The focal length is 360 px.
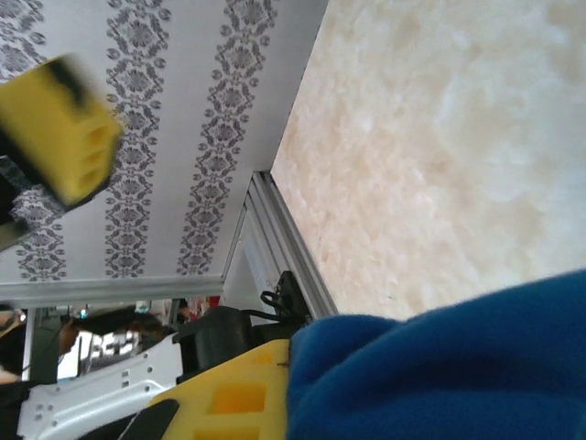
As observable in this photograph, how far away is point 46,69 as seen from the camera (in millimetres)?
133

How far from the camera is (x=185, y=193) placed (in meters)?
0.63

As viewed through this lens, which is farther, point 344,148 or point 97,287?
point 97,287

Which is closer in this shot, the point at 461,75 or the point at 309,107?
the point at 461,75

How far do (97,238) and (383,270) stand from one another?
520mm

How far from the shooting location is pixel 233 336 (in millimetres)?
380

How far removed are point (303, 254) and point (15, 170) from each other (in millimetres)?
340

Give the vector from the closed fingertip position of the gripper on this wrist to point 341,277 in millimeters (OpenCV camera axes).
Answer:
(51, 22, 298)

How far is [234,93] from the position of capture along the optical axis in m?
0.53

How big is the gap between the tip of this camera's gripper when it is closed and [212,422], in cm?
3.7

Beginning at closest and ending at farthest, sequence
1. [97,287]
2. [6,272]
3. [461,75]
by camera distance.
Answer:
[461,75] → [6,272] → [97,287]

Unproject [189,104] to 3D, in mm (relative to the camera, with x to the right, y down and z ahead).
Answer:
(-150, -174, 522)

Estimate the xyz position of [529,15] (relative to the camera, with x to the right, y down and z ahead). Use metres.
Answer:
(0.144, -0.127, 0.217)

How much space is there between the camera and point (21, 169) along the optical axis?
0.556 feet

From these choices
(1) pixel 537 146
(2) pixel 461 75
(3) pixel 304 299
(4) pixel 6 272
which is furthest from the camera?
(4) pixel 6 272

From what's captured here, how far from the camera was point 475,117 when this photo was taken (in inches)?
9.80

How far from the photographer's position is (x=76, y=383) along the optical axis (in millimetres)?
393

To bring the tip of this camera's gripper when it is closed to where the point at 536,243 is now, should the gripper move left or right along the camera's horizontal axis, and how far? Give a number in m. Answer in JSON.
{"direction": "right", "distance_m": 0.143}

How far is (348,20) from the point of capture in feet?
1.28

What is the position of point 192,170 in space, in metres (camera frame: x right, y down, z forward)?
(-0.167, -0.088, 0.600)

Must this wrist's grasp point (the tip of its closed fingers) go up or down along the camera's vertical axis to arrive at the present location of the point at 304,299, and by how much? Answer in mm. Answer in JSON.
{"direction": "down", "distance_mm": 61}

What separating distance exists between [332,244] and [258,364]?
0.33 m

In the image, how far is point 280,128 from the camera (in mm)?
597

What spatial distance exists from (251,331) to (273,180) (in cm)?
28.0

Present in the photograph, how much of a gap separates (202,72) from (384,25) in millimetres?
267

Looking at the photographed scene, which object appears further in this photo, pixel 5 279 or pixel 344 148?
pixel 5 279

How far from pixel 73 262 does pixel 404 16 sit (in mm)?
646
